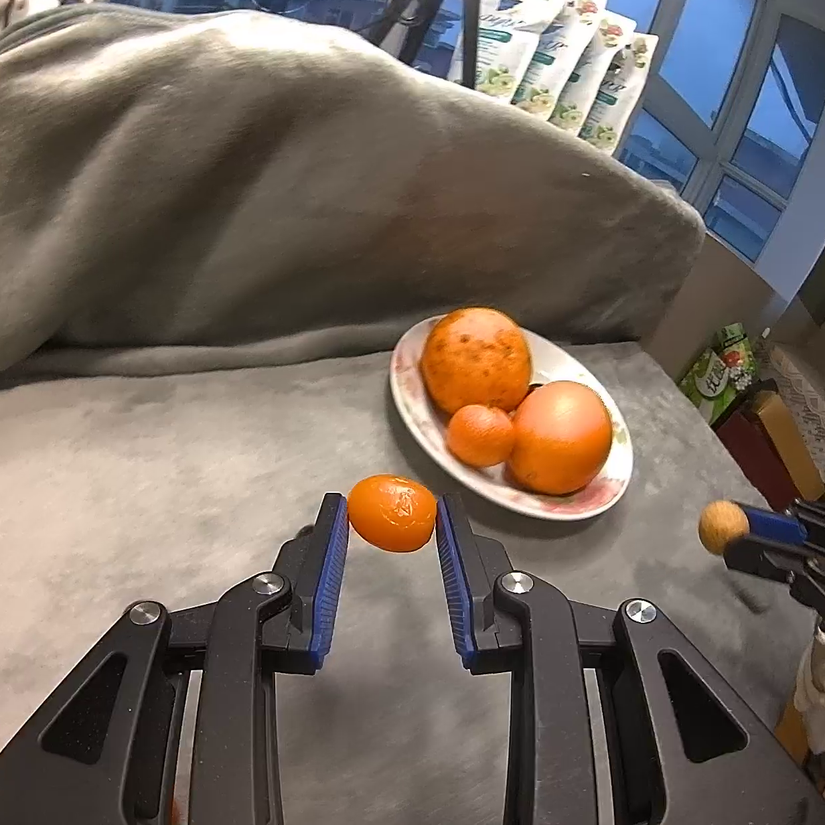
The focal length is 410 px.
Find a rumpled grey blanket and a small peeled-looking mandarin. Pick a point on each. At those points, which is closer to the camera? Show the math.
Rumpled grey blanket: at (234, 189), depth: about 18.6 cm
Small peeled-looking mandarin: at (392, 514), depth: about 11.4 cm
Comparison: 11.4 < 18.6
Closer to the camera: small peeled-looking mandarin
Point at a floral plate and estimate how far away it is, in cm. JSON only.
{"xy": [562, 504], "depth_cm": 21.3}
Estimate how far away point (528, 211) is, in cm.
26.4
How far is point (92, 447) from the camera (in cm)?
17.5
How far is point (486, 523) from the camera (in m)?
0.218
